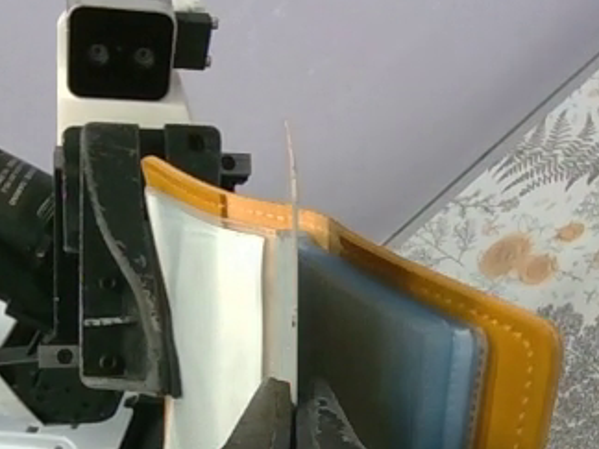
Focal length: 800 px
Q1. Depth reading at the spot at pixel <461, 2> in centimetres? Reply in plain English.
A1. The spot at pixel <461, 2> sits about 79.7 centimetres away.

Q2. Depth reading at the spot at pixel <176, 226> in centimetres? Reply in plain English.
A2. The spot at pixel <176, 226> sits about 22.3 centimetres away.

Q3. Depth reading at the spot at pixel <141, 411> in centimetres? Reply in plain English.
A3. The spot at pixel <141, 411> sits about 51.0 centimetres away.

Q4. Depth reading at the spot at pixel <74, 309> in centimetres? Reply in plain English.
A4. The spot at pixel <74, 309> sits about 31.5 centimetres away.

Q5. Depth reading at the spot at pixel <34, 69> in centimetres? Reply in plain English.
A5. The spot at pixel <34, 69> sits about 71.0 centimetres away.

Q6. Depth reading at the spot at pixel <531, 182> in centimetres? Reply in plain English.
A6. The spot at pixel <531, 182> sits about 68.4 centimetres away.

